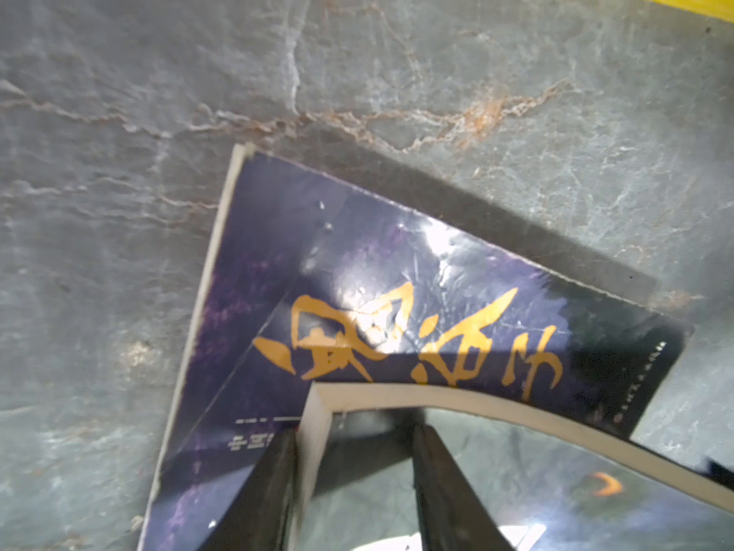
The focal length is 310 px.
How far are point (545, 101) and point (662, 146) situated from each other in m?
0.070

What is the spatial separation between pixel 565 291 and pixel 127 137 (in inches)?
5.52

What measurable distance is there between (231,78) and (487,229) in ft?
0.314

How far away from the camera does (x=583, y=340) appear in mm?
131

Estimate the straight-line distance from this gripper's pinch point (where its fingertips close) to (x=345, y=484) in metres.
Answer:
0.011

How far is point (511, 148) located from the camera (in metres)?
0.112

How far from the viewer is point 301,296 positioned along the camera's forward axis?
80 millimetres

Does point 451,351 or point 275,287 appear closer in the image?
point 275,287

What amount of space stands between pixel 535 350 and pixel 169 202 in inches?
5.24

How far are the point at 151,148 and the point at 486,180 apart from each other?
0.104 meters

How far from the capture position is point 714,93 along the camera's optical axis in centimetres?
14.2

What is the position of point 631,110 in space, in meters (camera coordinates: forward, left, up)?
(0.127, -0.104, 0.061)

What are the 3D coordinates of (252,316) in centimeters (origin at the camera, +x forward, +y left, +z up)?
(7.7, 2.9, -1.0)

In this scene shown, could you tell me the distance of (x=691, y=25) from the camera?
0.410 ft

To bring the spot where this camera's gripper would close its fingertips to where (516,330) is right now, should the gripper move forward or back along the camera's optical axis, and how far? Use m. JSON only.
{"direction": "forward", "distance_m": 0.021}

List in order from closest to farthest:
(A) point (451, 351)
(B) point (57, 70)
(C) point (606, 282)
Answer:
(B) point (57, 70)
(A) point (451, 351)
(C) point (606, 282)

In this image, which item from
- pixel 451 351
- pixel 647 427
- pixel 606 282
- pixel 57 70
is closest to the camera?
pixel 57 70

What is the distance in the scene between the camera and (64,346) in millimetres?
80

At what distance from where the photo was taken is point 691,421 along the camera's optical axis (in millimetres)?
237

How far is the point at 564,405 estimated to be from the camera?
14.3 cm

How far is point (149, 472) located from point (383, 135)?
127 millimetres

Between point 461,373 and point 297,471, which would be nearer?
point 297,471

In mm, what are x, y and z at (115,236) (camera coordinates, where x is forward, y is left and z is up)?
(77, 66, 10)

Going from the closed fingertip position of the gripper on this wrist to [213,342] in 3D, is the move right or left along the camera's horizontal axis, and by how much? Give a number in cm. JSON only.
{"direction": "left", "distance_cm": 3.2}

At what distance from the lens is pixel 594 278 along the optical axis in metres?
0.150

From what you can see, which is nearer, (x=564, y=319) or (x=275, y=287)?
(x=275, y=287)

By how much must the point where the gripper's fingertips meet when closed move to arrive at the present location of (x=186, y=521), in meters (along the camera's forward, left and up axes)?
(0.000, 0.051, -0.022)
